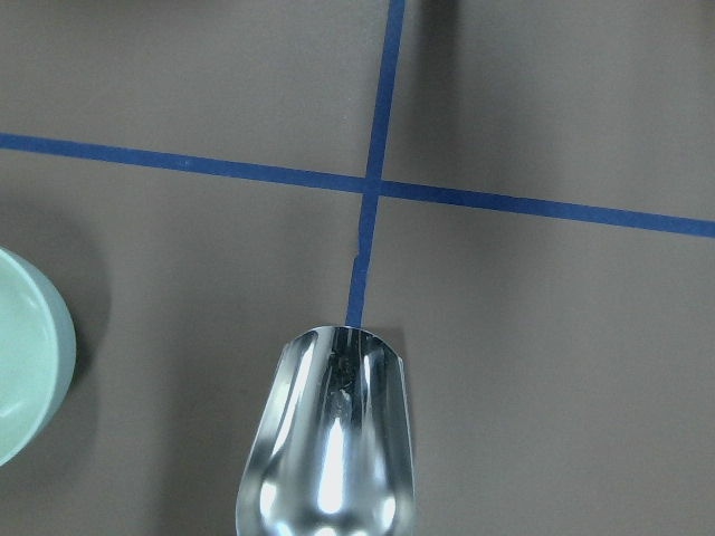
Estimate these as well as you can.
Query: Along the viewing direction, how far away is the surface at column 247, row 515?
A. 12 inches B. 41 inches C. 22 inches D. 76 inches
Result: A. 12 inches
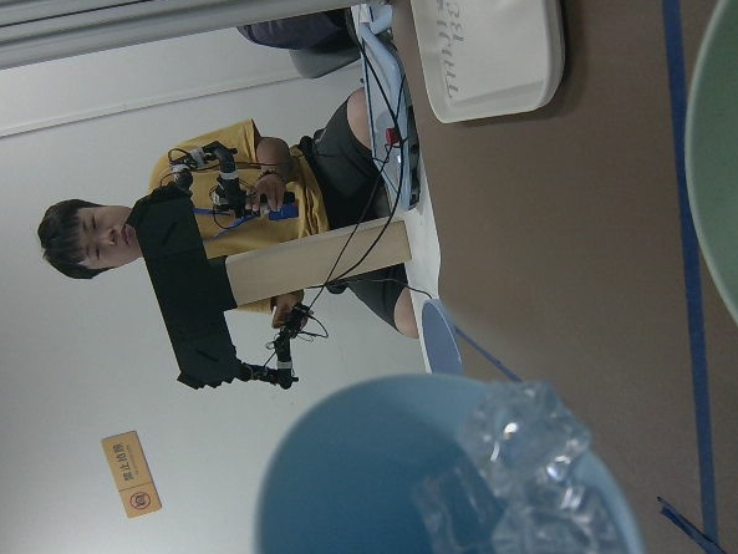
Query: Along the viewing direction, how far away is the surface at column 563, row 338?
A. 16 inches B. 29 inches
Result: A. 16 inches
